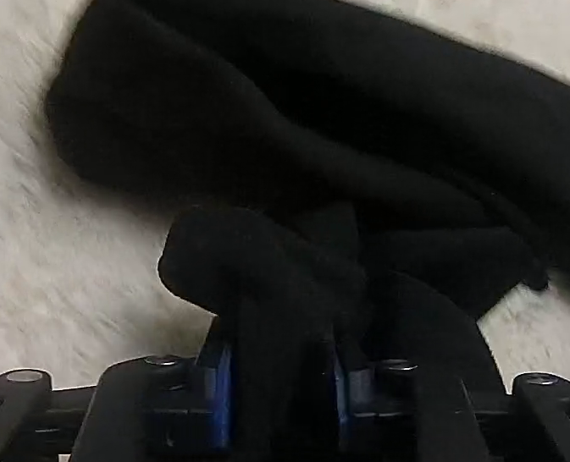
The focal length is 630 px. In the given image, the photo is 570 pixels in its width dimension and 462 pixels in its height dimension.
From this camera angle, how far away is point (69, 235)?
173 mm

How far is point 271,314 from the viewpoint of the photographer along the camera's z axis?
123mm

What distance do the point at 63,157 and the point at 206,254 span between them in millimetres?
76

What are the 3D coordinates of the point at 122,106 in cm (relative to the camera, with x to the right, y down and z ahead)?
(-4.7, -3.6, 17.8)

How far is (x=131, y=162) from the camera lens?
18.2 centimetres

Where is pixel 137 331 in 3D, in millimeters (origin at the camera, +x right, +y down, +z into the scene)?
(-38, 26, 163)

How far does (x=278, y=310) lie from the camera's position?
12.4 cm

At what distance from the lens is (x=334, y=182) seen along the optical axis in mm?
193

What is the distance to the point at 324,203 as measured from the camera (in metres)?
0.194

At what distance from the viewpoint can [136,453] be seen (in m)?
0.077

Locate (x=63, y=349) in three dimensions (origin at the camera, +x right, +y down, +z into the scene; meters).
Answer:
(-0.055, 0.030, 0.151)

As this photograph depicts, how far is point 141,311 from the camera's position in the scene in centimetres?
16.7

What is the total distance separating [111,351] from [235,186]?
0.201 ft

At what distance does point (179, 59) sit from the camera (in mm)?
173

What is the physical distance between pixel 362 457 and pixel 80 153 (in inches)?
4.88

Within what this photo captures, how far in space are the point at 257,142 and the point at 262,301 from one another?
0.070m
